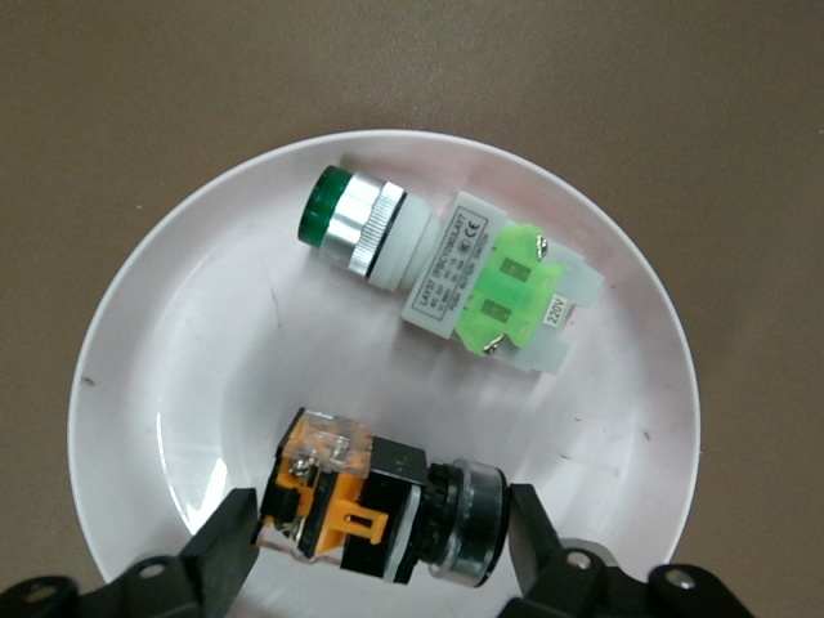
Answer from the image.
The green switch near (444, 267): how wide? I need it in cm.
around 4cm
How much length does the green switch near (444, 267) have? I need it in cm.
around 8cm
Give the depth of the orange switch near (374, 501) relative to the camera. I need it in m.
around 0.13m
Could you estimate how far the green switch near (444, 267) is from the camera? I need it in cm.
around 13cm
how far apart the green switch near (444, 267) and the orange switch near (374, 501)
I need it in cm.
around 6cm
